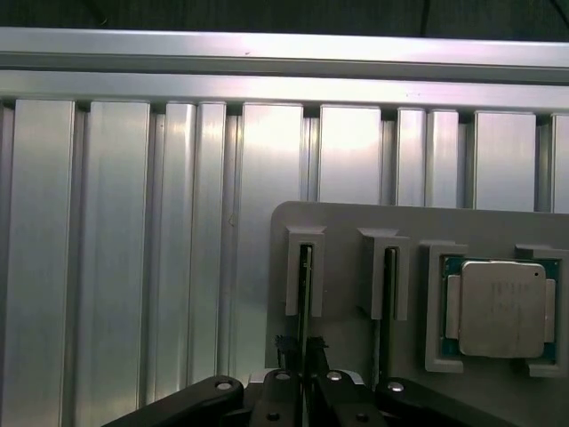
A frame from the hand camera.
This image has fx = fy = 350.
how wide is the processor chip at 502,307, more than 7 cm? no
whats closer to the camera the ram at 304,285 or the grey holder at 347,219 the ram
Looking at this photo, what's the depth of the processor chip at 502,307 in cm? 15.4 cm
